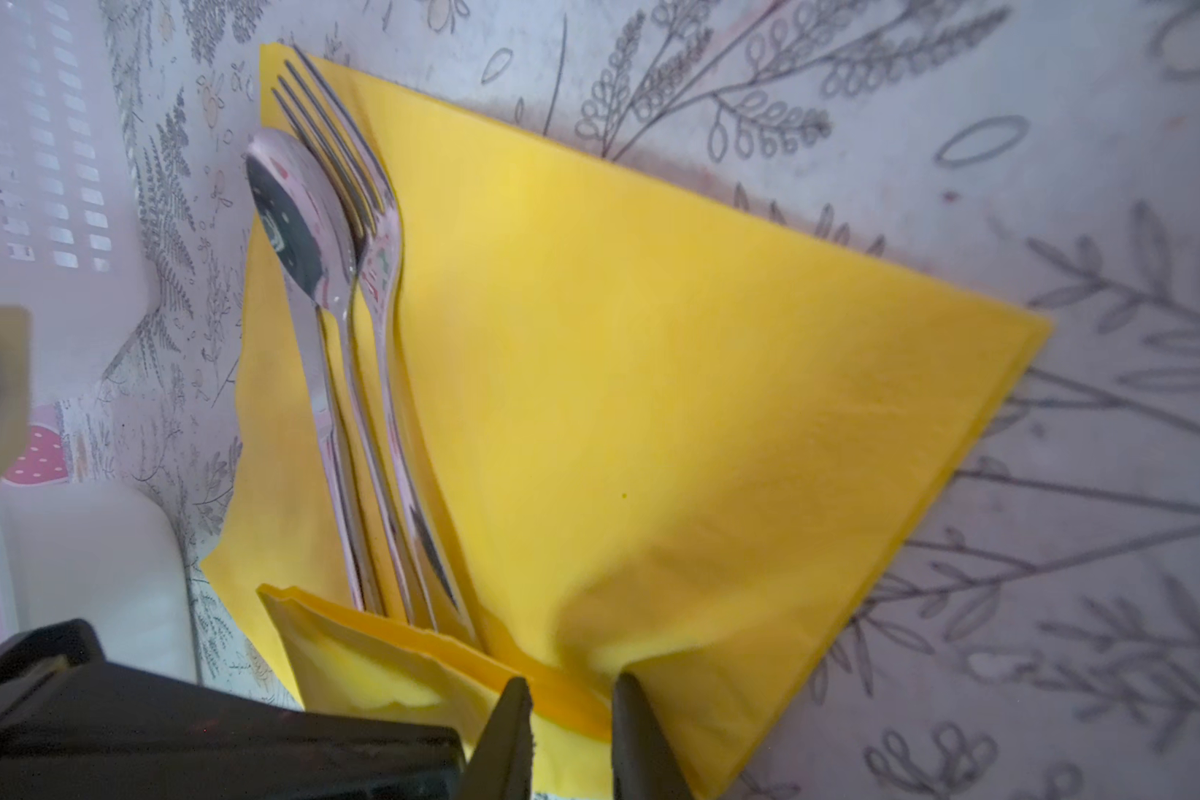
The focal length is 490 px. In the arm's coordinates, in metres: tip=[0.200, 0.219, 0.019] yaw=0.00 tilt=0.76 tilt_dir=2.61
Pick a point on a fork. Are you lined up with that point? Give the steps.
Fork: at (366, 220)
Spot straight below the gripper: (582, 694)
Offset right in the picture ~ -0.070 m
Offset up in the picture ~ 0.097 m
Picture right, in the arm's axes = (cos(yaw), sin(yaw)) = (cos(0.00), sin(0.00)) = (1.000, 0.000)
Picture up, in the arm's axes = (-sin(yaw), cos(yaw)) = (0.000, 1.000)
Move = offset right * picture right + offset up * picture up = -0.070 * (1.000, 0.000) + 0.097 * (0.000, 1.000) = (-0.070, 0.097) m
New position = tip + move = (0.200, 0.219) + (-0.070, 0.097) = (0.130, 0.316) m
Distance to move = sqrt((-0.070)**2 + 0.097**2) = 0.120 m
Lined up (within 0.02 m)? 0.120 >= 0.02, so no
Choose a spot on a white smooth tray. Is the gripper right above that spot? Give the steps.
White smooth tray: at (85, 553)
Spot straight below the gripper: (582, 694)
Offset right in the picture ~ -0.282 m
Offset up in the picture ~ -0.024 m (as if seen from straight overhead; perspective puts the point's pixel above the landing spot)
Picture right, in the arm's axes = (cos(yaw), sin(yaw)) = (cos(0.00), sin(0.00)) = (1.000, 0.000)
Picture up, in the arm's axes = (-sin(yaw), cos(yaw)) = (0.000, 1.000)
Move = offset right * picture right + offset up * picture up = -0.282 * (1.000, 0.000) + (-0.024) * (0.000, 1.000) = (-0.282, -0.024) m
New position = tip + move = (0.200, 0.219) + (-0.282, -0.024) = (-0.082, 0.195) m
Distance to move = sqrt((-0.282)**2 + (-0.024)**2) = 0.283 m
Lined up (within 0.02 m)? 0.283 >= 0.02, so no
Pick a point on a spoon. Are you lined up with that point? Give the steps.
Spoon: at (293, 220)
Spot straight below the gripper: (582, 694)
Offset right in the picture ~ -0.084 m
Offset up in the picture ~ 0.097 m
Picture right, in the arm's axes = (cos(yaw), sin(yaw)) = (cos(0.00), sin(0.00)) = (1.000, 0.000)
Picture up, in the arm's axes = (-sin(yaw), cos(yaw)) = (0.000, 1.000)
Move = offset right * picture right + offset up * picture up = -0.084 * (1.000, 0.000) + 0.097 * (0.000, 1.000) = (-0.084, 0.097) m
New position = tip + move = (0.200, 0.219) + (-0.084, 0.097) = (0.116, 0.316) m
Distance to move = sqrt((-0.084)**2 + 0.097**2) = 0.128 m
Lined up (within 0.02 m)? 0.128 >= 0.02, so no
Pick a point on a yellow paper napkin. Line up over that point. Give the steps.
Yellow paper napkin: at (637, 395)
Spot straight below the gripper: (582, 694)
Offset right in the picture ~ 0.012 m
Offset up in the picture ~ 0.056 m
Picture right, in the arm's axes = (cos(yaw), sin(yaw)) = (cos(0.00), sin(0.00)) = (1.000, 0.000)
Picture up, in the arm's axes = (-sin(yaw), cos(yaw)) = (0.000, 1.000)
Move = offset right * picture right + offset up * picture up = 0.012 * (1.000, 0.000) + 0.056 * (0.000, 1.000) = (0.012, 0.056) m
New position = tip + move = (0.200, 0.219) + (0.012, 0.056) = (0.212, 0.275) m
Distance to move = sqrt(0.012**2 + 0.056**2) = 0.057 m
Lined up before the move (within 0.02 m)? 0.057 >= 0.02, so no
